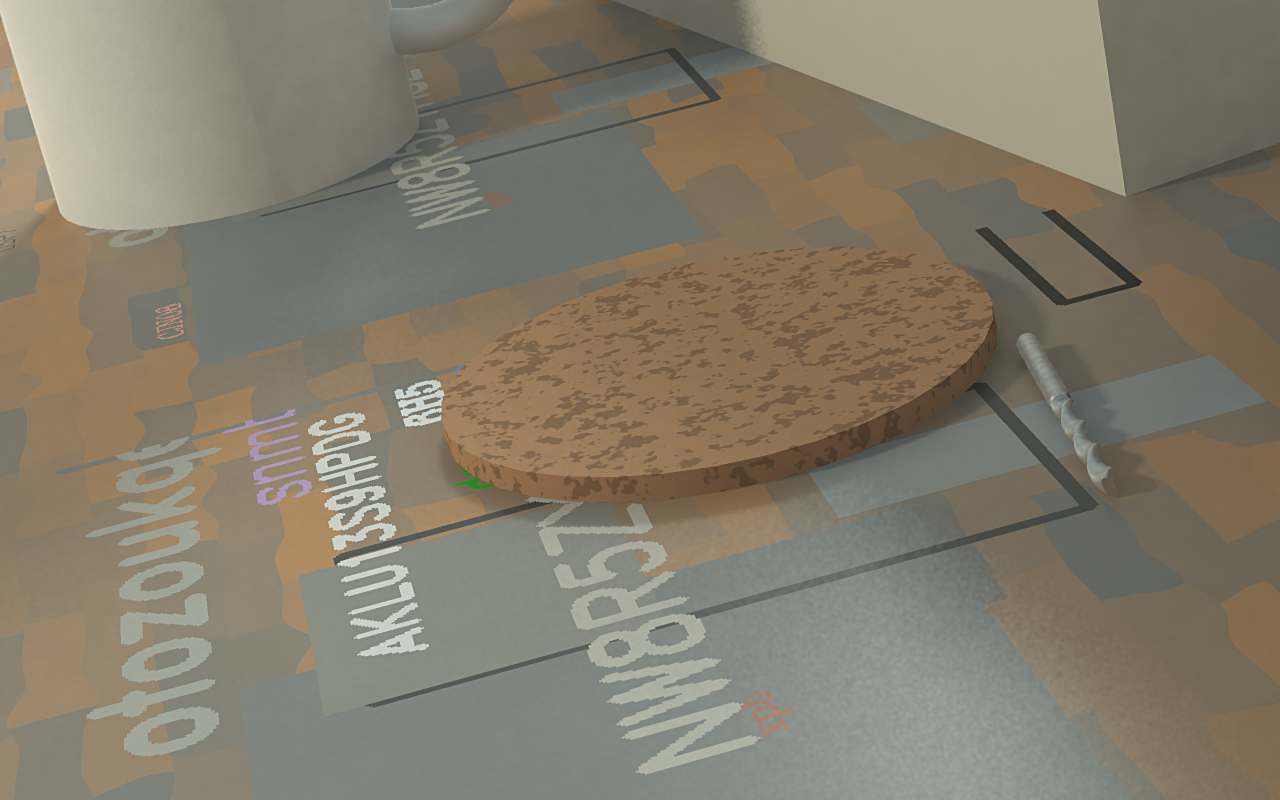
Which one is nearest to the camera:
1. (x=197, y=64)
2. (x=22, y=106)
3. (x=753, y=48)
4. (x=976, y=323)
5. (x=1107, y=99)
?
(x=976, y=323)

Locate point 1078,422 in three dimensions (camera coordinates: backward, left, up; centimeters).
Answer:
(-37.2, -6.0, -0.3)

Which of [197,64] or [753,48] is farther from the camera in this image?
[753,48]

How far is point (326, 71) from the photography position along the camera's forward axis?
55.7cm

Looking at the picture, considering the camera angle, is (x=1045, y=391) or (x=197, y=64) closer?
(x=1045, y=391)

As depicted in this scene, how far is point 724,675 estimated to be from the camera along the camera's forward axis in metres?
0.331

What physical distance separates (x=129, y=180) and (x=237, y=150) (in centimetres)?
2.4

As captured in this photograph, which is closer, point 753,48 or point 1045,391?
point 1045,391

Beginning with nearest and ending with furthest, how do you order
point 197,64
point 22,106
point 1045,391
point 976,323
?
point 1045,391 → point 976,323 → point 197,64 → point 22,106

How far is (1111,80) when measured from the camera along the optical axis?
45.1cm

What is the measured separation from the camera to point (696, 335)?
0.428 m

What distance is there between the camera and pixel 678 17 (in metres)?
0.623

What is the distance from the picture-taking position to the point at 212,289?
20.23 inches

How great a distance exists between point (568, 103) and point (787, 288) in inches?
6.12

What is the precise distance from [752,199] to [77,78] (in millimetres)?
148

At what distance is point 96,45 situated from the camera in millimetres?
545

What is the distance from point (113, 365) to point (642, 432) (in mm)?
130

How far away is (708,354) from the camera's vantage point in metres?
0.420

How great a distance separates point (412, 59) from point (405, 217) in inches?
4.88

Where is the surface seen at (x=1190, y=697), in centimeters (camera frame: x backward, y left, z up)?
(-30.4, -6.2, -3.3)

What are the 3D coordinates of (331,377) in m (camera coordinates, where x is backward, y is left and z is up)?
(-0.456, 0.052, 0.004)

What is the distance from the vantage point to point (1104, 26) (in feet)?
1.468
